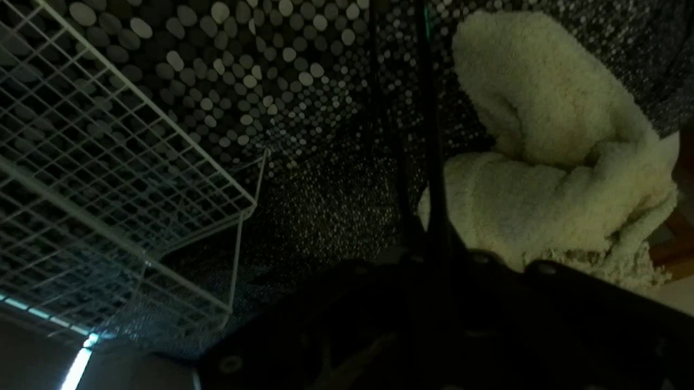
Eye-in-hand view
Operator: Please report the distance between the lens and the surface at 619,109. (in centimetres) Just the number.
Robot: 61.5
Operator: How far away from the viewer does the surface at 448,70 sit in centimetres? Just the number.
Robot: 64.6
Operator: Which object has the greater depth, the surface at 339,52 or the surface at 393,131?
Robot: surface at 393,131
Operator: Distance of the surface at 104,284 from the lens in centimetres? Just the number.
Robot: 97.4
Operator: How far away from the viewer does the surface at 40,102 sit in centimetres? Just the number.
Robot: 64.9
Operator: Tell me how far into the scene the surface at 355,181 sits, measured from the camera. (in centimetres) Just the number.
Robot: 70.8
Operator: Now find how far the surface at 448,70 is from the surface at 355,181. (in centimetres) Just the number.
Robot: 24.1
